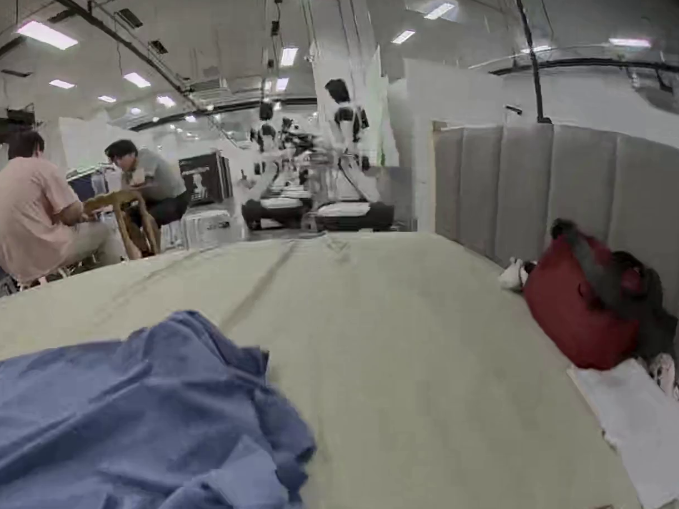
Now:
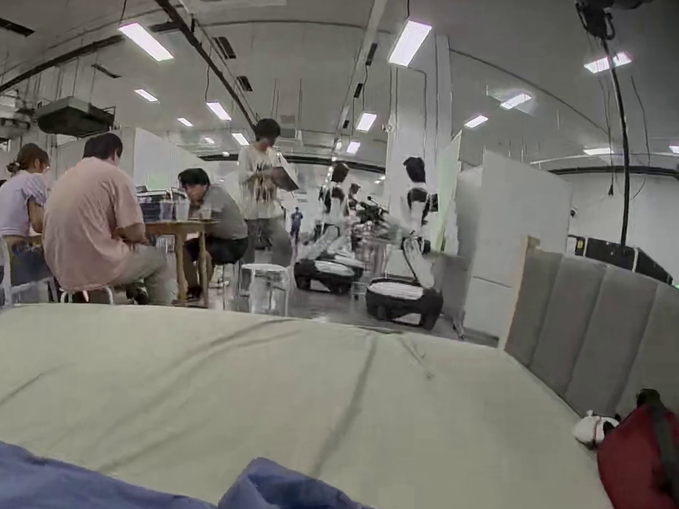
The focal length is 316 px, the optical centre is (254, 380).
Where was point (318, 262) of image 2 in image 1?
[264, 201]
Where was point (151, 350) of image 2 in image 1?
[94, 298]
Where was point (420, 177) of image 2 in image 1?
[344, 97]
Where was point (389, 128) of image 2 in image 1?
[312, 58]
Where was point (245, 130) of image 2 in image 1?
[169, 92]
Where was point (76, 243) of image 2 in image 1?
[21, 238]
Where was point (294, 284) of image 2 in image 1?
[246, 227]
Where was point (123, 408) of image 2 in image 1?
[70, 339]
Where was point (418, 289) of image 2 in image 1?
[365, 204]
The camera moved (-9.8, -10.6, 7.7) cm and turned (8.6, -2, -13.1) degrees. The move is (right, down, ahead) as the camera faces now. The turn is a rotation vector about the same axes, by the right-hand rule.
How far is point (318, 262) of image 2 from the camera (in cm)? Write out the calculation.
Match in image 1: (264, 201)
Lens distortion: too large to triangulate
Estimated depth: about 341.9 cm
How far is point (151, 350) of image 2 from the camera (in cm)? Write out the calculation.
Match in image 1: (94, 298)
Lens distortion: too large to triangulate
Estimated depth: about 62.3 cm
